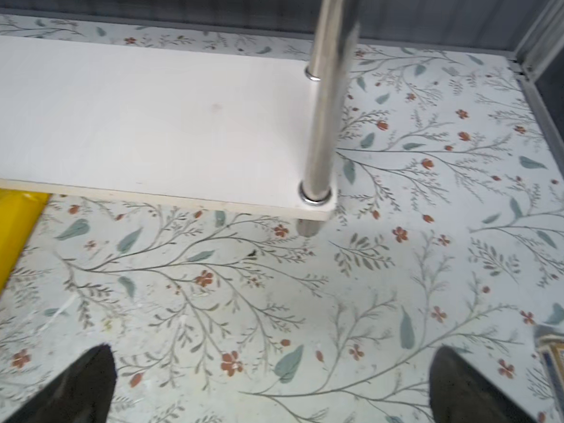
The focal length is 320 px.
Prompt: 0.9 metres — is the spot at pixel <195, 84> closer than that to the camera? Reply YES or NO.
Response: YES

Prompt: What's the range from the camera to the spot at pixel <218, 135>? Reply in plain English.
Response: The depth of the spot at pixel <218, 135> is 0.32 metres.

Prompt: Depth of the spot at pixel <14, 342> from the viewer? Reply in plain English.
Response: The photo places the spot at pixel <14, 342> at a depth of 0.29 metres.

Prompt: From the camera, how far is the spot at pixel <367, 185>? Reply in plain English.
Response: The scene depth at the spot at pixel <367, 185> is 0.38 metres.

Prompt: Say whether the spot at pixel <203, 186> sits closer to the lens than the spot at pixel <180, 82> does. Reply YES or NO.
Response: YES

